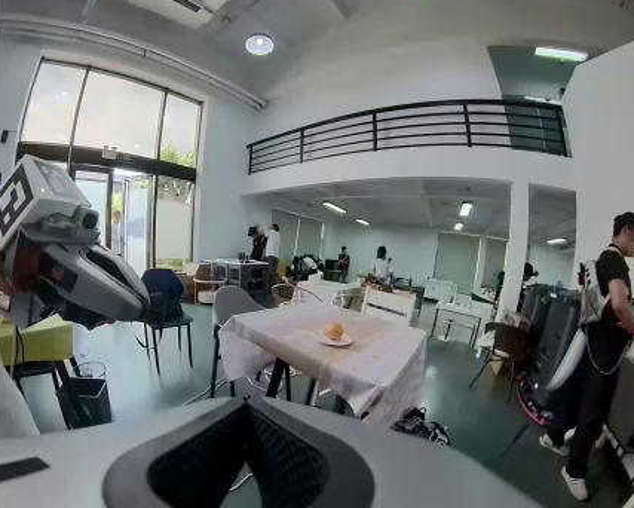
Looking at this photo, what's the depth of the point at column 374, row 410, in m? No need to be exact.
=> Maybe 0.53 m.
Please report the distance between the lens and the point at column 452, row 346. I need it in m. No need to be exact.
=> It's about 3.27 m away.
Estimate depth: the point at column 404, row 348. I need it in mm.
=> Close to 860 mm.
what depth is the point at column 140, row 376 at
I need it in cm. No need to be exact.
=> Estimated at 126 cm.
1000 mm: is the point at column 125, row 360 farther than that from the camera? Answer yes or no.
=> yes
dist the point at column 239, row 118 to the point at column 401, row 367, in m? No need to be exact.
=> Straight line: 6.26 m.
